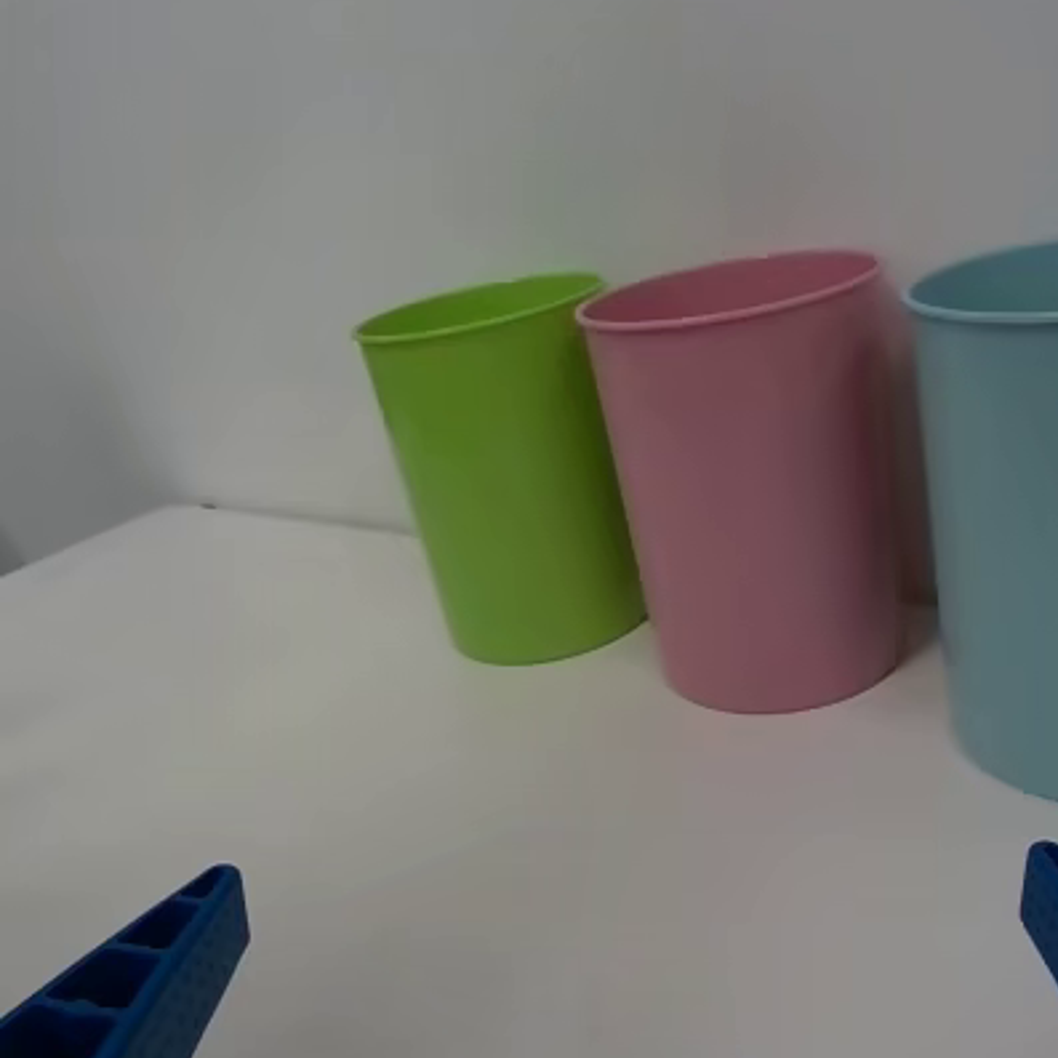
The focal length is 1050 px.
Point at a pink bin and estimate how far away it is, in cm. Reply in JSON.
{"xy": [747, 441], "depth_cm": 51.0}
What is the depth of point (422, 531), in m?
0.683
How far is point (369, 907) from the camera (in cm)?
49.2
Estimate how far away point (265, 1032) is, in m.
0.431
